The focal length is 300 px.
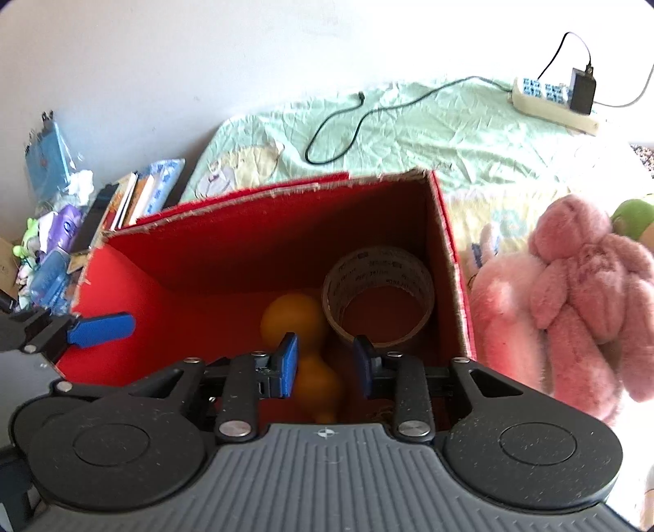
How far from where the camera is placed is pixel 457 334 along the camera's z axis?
0.12 meters

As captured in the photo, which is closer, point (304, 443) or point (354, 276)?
point (304, 443)

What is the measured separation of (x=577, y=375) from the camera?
0.388 ft

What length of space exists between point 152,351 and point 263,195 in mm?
204

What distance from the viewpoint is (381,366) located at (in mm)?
99

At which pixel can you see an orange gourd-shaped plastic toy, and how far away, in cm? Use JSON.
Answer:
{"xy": [296, 317], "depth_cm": 20.8}

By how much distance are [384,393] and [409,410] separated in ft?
0.10

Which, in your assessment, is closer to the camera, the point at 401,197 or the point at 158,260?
the point at 401,197

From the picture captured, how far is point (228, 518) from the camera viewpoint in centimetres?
3.3

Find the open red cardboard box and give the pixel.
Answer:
[204, 278]

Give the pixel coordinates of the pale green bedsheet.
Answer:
(450, 135)

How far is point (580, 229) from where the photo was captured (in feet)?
0.46

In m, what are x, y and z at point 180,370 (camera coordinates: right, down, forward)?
(-0.045, 0.029, 0.078)

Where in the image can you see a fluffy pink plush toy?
(581, 303)

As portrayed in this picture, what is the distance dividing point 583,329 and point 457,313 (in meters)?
0.09

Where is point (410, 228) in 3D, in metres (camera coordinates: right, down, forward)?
(0.054, -0.029, 0.203)

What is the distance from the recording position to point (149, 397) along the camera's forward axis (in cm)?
6.0

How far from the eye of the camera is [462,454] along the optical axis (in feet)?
0.15

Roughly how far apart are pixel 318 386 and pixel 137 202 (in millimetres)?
522

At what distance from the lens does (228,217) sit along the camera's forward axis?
0.20m

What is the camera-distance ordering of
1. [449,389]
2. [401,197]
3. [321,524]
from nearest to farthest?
[321,524]
[449,389]
[401,197]
